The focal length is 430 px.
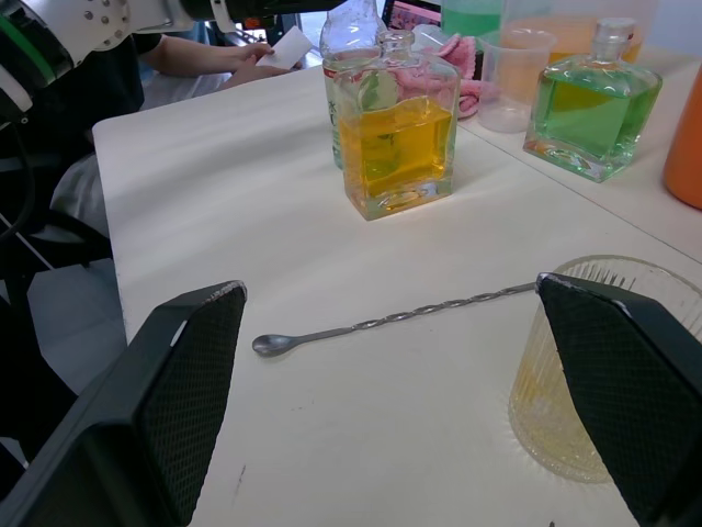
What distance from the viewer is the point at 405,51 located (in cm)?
32.6

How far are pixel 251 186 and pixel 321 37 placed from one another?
0.154 meters

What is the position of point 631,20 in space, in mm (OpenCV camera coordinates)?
(235, -202, 356)

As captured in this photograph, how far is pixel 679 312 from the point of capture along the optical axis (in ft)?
0.587

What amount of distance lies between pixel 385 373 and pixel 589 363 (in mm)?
190

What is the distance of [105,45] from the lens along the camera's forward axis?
31.8 centimetres

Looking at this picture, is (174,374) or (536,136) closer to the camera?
(174,374)

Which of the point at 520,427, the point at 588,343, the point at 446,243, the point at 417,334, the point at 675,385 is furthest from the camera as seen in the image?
the point at 446,243

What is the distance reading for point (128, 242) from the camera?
1.239ft

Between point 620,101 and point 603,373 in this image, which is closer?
point 603,373

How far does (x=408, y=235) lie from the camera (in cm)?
36.5

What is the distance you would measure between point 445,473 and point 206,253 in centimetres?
25.0

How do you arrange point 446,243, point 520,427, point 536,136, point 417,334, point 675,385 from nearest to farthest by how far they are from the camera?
point 675,385 < point 520,427 < point 417,334 < point 446,243 < point 536,136

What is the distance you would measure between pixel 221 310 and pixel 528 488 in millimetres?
201

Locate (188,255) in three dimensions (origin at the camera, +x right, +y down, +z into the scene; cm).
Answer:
(-13.8, -0.4, 35.9)

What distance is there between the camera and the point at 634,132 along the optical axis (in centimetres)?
38.4

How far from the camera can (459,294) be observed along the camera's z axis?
30.8cm

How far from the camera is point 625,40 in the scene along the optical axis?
358 millimetres

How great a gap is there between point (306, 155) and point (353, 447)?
33.0 centimetres

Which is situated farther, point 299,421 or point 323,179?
point 323,179

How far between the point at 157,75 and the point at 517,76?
914 mm

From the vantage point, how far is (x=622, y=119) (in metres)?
0.362

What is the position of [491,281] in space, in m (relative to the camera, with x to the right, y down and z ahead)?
(0.104, 0.016, 0.316)
